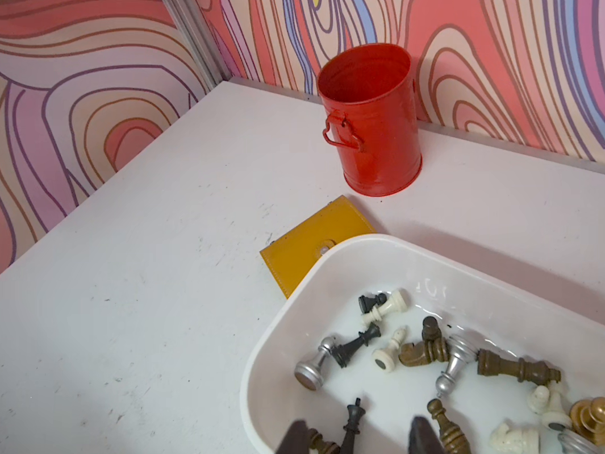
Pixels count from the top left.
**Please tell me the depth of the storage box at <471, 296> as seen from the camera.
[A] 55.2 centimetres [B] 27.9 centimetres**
B

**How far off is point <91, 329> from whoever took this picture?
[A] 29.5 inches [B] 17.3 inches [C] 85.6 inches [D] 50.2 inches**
B

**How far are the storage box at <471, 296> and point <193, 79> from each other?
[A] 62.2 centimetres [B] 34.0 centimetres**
A

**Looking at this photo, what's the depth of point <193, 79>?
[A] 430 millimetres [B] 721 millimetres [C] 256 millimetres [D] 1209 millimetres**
B

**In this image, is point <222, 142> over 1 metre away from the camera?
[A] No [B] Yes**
A

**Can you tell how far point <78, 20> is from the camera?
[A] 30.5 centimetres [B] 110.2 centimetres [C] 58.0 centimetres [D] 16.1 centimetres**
C

